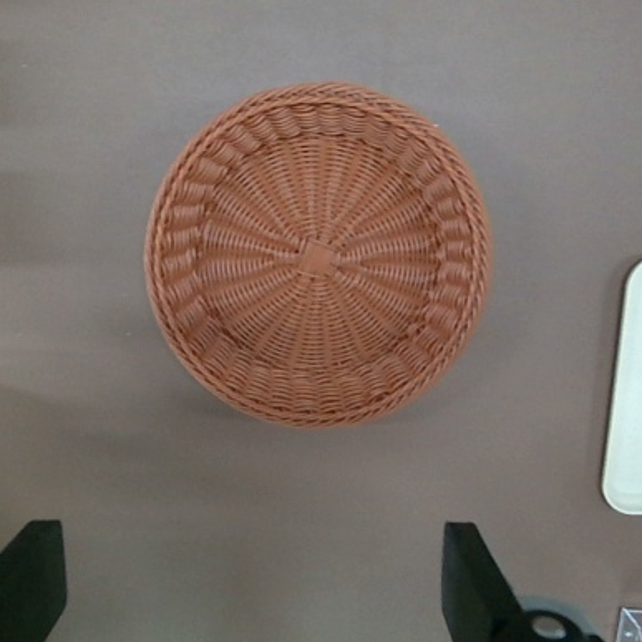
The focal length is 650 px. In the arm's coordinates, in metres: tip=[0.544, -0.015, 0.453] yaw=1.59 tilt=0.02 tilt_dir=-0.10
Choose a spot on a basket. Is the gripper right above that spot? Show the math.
Basket: at (319, 251)
Where the gripper would land: (291, 295)
Offset right in the image ≈ 0.026 m
Offset up in the image ≈ 0.041 m
Image right, in the arm's axes = (cos(yaw), sin(yaw)) = (cos(1.59), sin(1.59)) = (-0.019, 1.000)
Image up, in the arm's axes = (-sin(yaw), cos(yaw)) = (-1.000, -0.019)
Move = offset right × image right + offset up × image up = 0.026 × (-0.019, 1.000) + 0.041 × (-1.000, -0.019) = (-0.041, 0.025) m
Target = tip + move = (0.544, -0.015) + (-0.041, 0.025) = (0.503, 0.010) m
Distance to move = √((-0.041)² + 0.025²) = 0.048 m
Lined up (within 0.02 m)? 0.048 ≥ 0.02, so no
